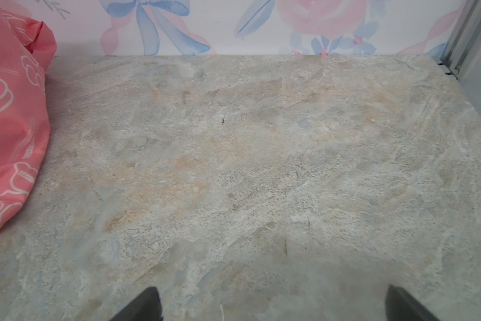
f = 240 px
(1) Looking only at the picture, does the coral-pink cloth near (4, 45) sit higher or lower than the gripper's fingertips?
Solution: In the picture, the coral-pink cloth near (4, 45) appears higher than the gripper's fingertips.
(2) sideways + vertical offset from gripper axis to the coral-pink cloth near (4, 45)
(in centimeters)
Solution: You'd move 27.8 centimeters left and 8.1 centimeters up.
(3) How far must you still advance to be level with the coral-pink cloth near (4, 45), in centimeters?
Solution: 21.4 centimeters ahead.
